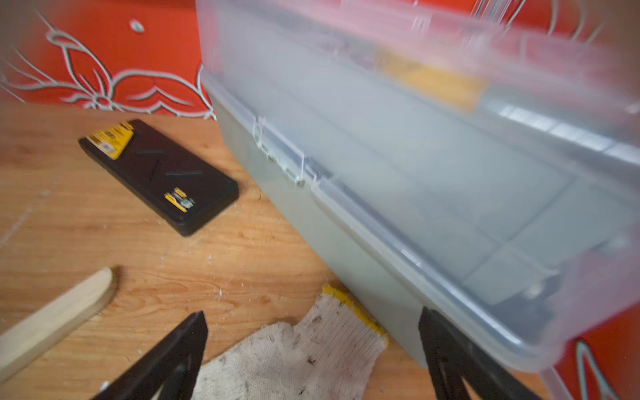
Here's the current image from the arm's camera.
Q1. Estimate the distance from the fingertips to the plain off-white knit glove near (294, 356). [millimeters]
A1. 127 mm

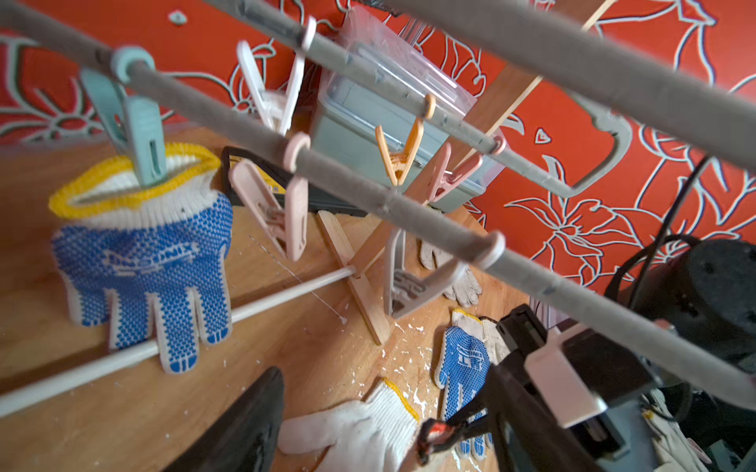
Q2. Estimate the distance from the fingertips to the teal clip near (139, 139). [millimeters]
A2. 153 mm

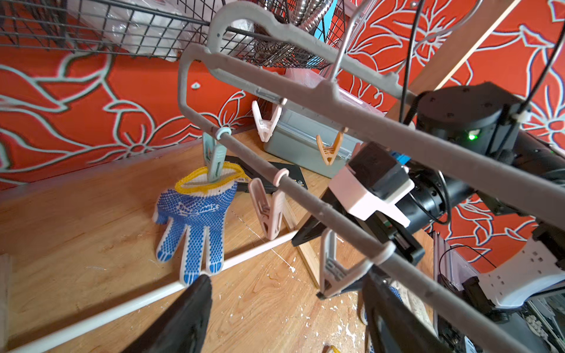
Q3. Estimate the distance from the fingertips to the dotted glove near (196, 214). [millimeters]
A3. 229 mm

